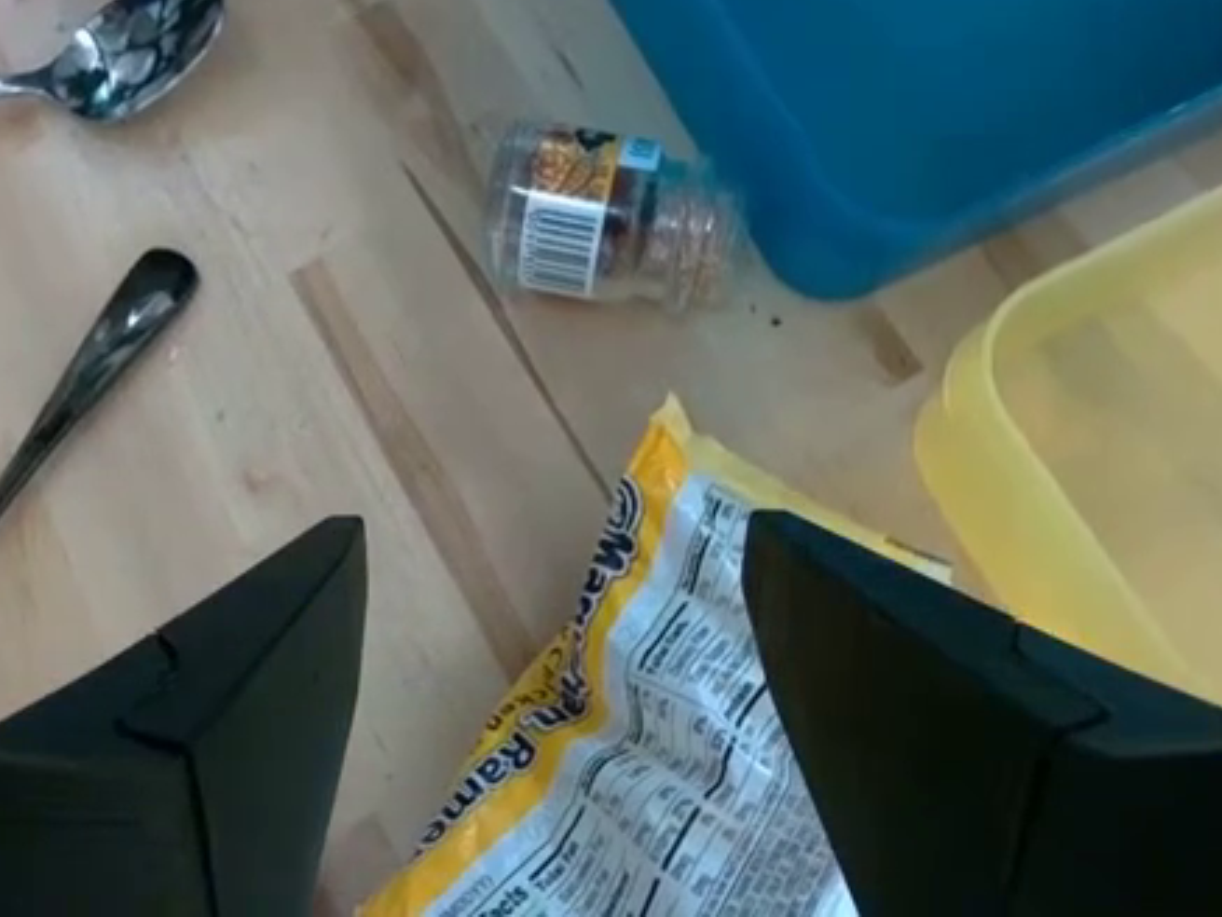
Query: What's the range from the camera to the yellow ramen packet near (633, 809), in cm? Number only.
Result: 17.0
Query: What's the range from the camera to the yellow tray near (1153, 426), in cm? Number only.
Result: 22.4
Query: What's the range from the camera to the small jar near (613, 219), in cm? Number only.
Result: 20.9
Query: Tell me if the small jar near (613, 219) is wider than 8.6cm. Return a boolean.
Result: False
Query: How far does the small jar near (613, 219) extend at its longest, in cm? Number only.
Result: 5.9
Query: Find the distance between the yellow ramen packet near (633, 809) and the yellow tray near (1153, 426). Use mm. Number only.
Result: 164
